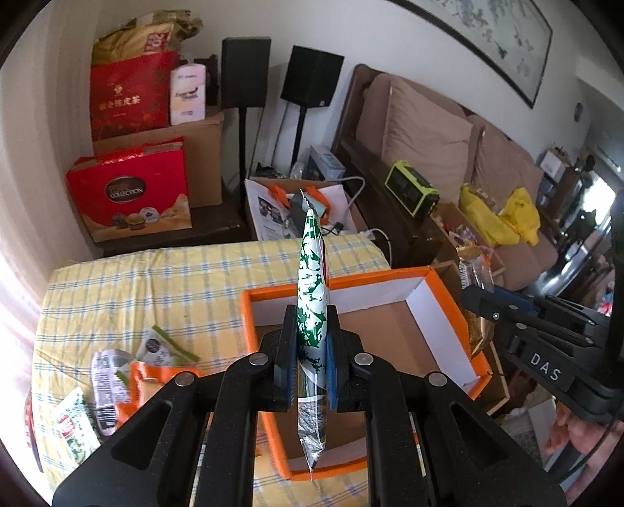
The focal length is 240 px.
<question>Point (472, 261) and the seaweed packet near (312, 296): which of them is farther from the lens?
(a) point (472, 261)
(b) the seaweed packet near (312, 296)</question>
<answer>a</answer>
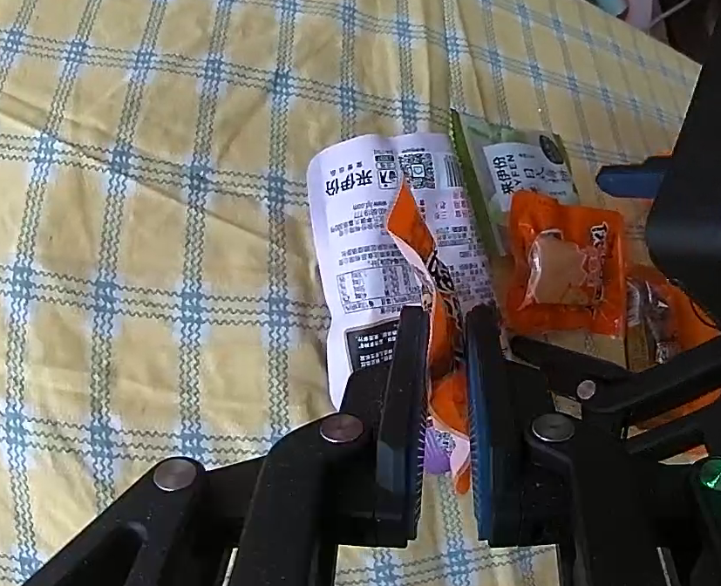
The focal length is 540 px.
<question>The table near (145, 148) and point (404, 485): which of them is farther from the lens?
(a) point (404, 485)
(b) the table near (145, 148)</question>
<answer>b</answer>
